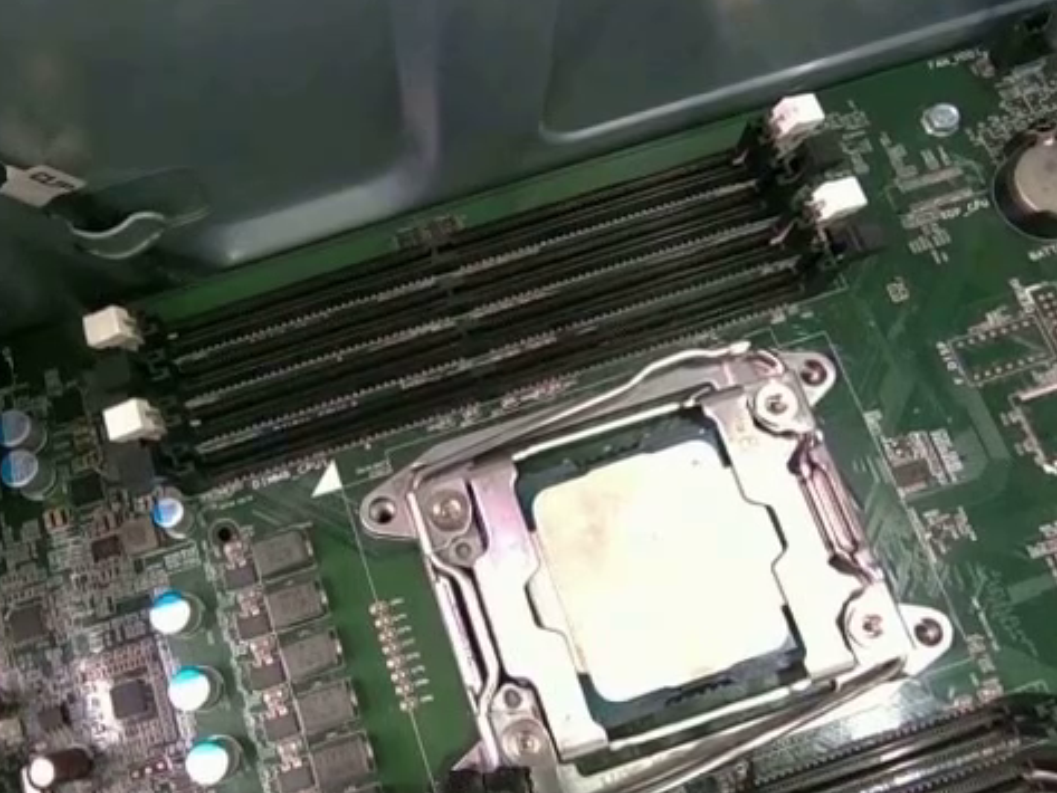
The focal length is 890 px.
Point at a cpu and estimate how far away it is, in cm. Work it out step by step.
Pixel: (673, 572)
Opposite edges: (622, 459), (707, 675)
Size in pixels = √((707 - 622)² + (675 - 459)²) = 232 px
Real size ≈ 4.3 cm
Depth = focal length × real size / size in pixels = 890 × 4.3 / 232 = 16.5 cm
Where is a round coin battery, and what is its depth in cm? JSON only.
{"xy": [1053, 177], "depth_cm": 18.8}
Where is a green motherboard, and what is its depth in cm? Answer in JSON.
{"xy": [1015, 454], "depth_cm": 18.0}
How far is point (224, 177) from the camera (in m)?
0.173
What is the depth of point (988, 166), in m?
0.196
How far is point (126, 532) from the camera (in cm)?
17.9
